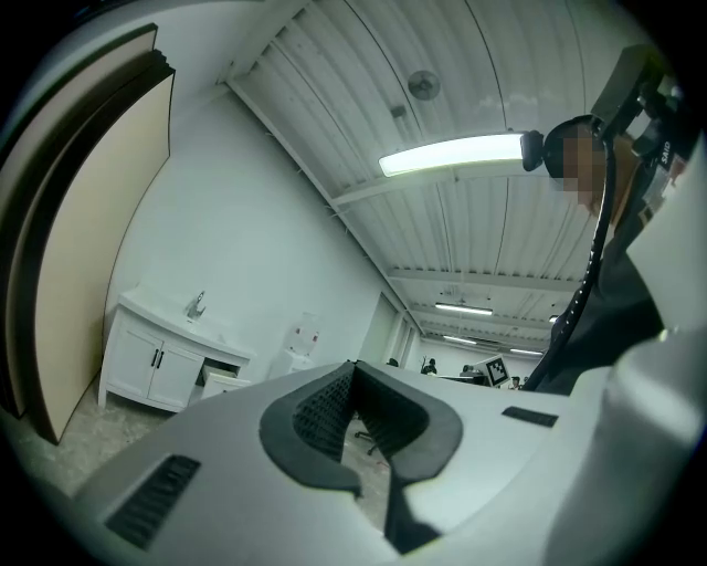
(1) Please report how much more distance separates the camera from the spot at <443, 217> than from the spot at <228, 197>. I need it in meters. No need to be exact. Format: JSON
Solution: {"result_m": 0.6}
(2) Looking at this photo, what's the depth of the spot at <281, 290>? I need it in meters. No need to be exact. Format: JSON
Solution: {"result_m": 1.9}
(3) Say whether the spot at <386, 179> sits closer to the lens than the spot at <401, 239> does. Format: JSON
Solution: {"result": true}
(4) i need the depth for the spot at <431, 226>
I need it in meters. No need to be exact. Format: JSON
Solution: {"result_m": 2.1}
